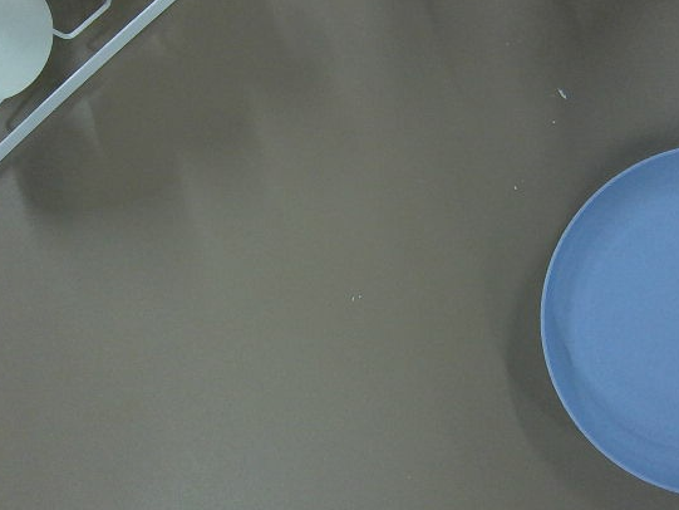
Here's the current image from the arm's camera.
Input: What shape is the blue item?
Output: round
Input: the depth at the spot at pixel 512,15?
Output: 398 mm.
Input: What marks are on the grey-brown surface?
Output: a few tiny white specks
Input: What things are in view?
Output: a blue plate, a white rack-like object and a pale round object
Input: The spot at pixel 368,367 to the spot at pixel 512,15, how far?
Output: 265 mm.
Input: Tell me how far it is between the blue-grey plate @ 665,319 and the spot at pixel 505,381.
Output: 115 mm.
